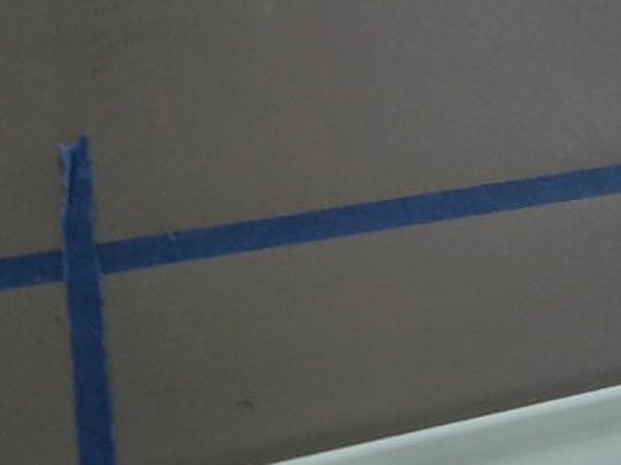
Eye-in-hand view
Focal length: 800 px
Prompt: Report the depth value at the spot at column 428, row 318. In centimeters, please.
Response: 24.4 centimeters

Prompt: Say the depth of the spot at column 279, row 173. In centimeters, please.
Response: 26.5 centimeters

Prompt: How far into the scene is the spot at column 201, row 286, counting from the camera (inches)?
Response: 9.8 inches

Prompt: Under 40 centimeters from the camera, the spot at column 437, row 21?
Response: Yes

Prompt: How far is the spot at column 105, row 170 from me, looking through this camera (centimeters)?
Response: 26.5 centimeters

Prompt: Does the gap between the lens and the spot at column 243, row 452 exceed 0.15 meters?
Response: Yes

